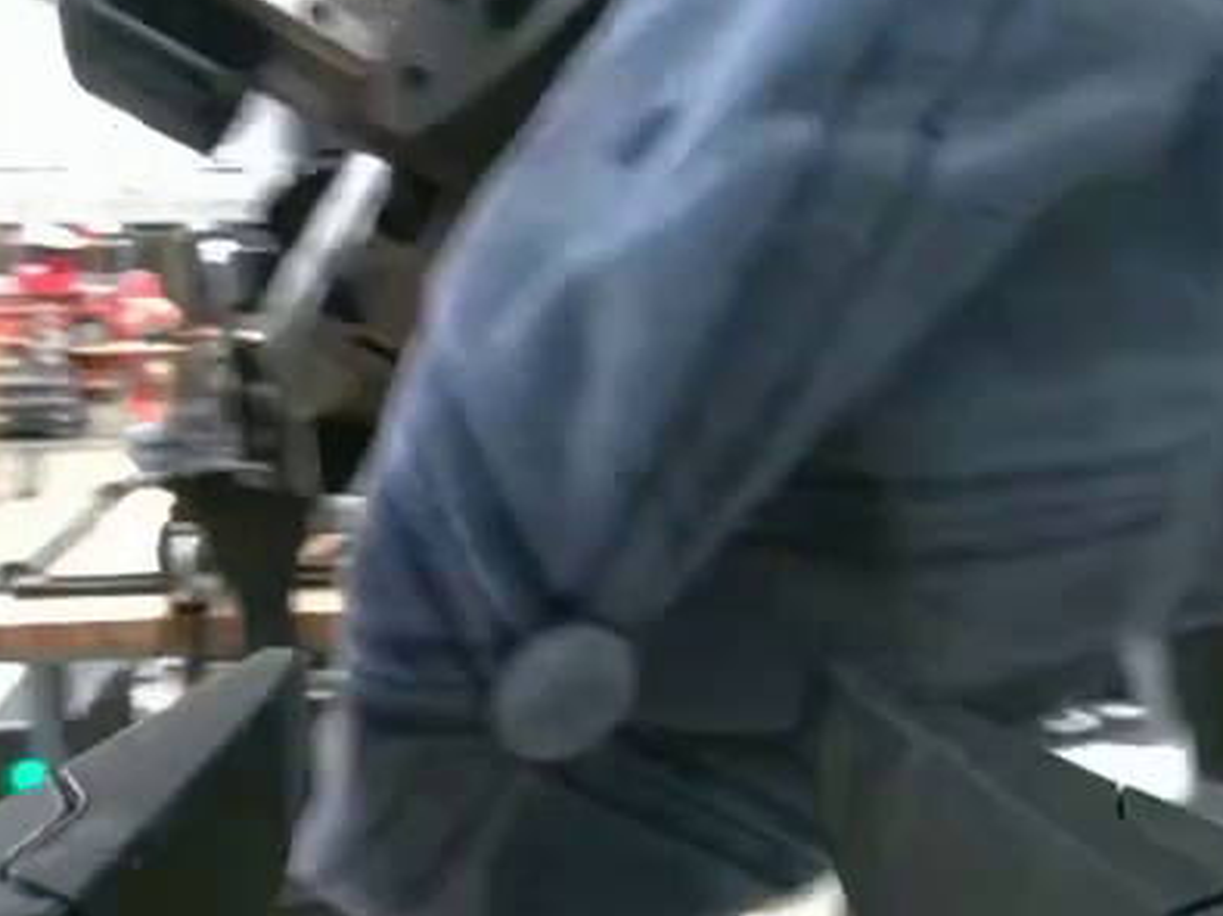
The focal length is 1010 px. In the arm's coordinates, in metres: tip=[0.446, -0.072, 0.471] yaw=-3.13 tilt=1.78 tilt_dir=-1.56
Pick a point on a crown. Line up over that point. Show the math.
Crown: pixel (808, 380)
Where the gripper would land: (564, 717)
Error right in the picture ≈ 0.026 m
Error up in the picture ≈ 0.003 m
Picture right, in the arm's axes = (cos(yaw), sin(yaw)) = (cos(-3.13), sin(-3.13)) = (-1.000, -0.012)
Picture up, in the arm's axes = (-sin(yaw), cos(yaw)) = (0.012, -1.000)
Move = error right × picture right + error up × picture up = 0.026 × (-1.000, -0.012) + 0.003 × (0.012, -1.000) = (-0.026, -0.003) m
Target = tip + move = (0.446, -0.072) + (-0.026, -0.003) = (0.420, -0.075) m
Distance to move = √((-0.026)² + (-0.003)²) = 0.026 m
Already lined up (within 0.02 m)? 0.026 ≥ 0.02, so no
